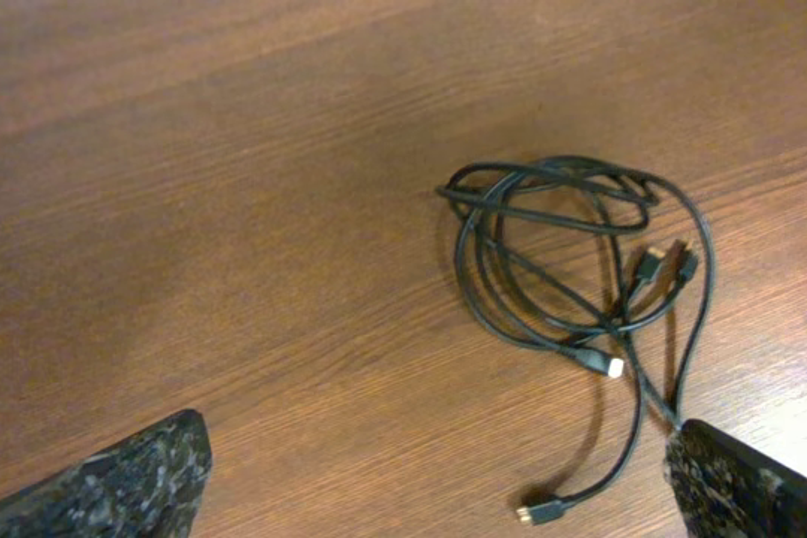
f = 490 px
The small plug @ (541, 513) appears at a camera distance of 29.9 centimeters.
The left-right offset of the small plug @ (541, 513) with respect to the end effector is 5.7 centimeters to the right.
